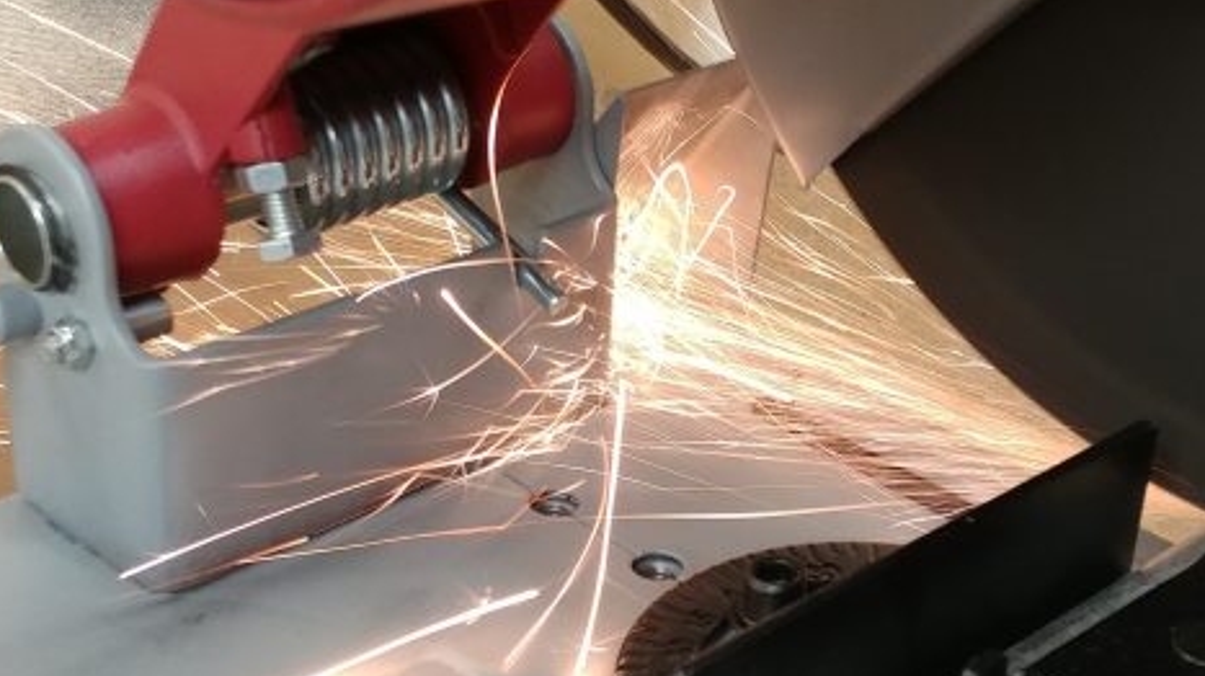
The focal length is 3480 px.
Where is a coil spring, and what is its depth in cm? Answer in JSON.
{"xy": [378, 125], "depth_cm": 68.8}
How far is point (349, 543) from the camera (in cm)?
76.0
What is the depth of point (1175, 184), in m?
0.692
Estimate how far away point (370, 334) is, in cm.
73.5
